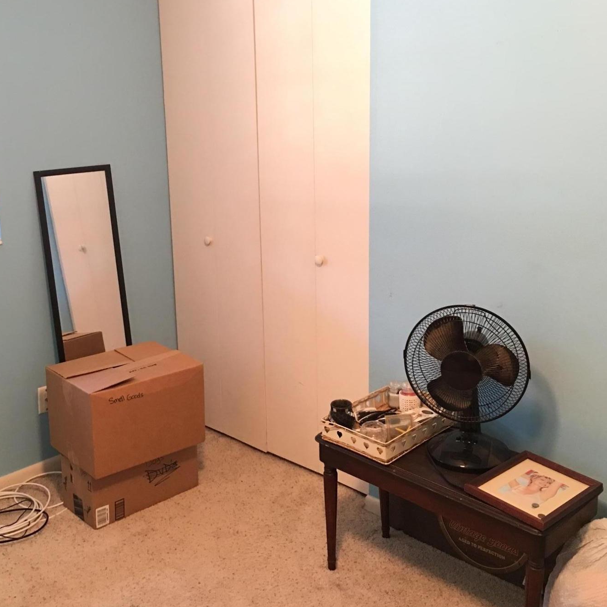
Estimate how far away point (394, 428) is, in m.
2.47
